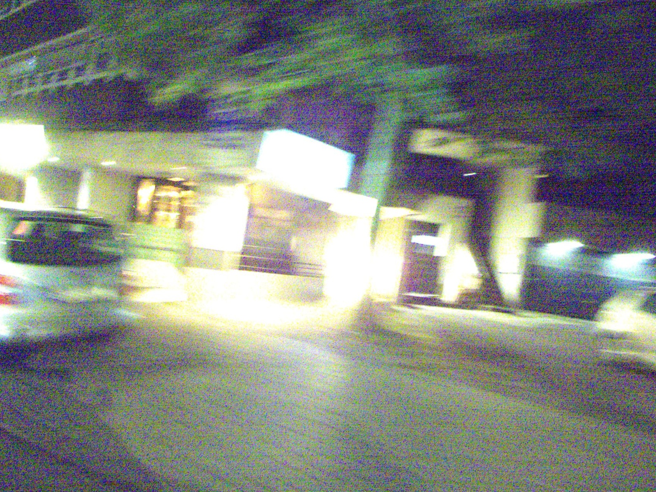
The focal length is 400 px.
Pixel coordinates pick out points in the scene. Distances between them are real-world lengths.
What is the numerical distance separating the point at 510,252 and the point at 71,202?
16090mm

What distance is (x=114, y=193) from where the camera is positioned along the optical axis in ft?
38.0

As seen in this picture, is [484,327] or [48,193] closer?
[484,327]

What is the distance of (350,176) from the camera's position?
849 centimetres

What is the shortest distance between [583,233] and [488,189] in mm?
5367

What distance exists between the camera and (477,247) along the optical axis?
17.8 metres

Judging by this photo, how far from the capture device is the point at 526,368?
6.99m

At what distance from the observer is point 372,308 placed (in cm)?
746

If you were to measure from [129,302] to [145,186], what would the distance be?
8729mm

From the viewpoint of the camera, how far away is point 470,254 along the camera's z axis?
1724 centimetres

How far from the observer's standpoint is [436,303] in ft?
48.9

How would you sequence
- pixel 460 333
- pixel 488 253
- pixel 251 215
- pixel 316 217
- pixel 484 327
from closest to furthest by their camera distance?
1. pixel 460 333
2. pixel 484 327
3. pixel 316 217
4. pixel 251 215
5. pixel 488 253

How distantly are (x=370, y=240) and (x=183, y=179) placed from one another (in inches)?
226

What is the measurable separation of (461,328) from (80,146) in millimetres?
10313

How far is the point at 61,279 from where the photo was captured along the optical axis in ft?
12.8

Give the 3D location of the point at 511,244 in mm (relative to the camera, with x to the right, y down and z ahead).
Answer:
(6757, -56, 15431)

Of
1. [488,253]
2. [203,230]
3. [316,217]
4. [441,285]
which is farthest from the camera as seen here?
[488,253]

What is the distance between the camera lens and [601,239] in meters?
13.8

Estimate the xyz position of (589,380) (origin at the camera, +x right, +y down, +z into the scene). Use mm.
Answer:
(4205, 2095, 6739)

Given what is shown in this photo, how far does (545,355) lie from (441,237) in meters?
9.02

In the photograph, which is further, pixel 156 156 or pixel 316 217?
pixel 316 217

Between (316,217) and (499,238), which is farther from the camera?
(499,238)

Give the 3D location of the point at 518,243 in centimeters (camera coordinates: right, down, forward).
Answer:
(675, -9, 1488)
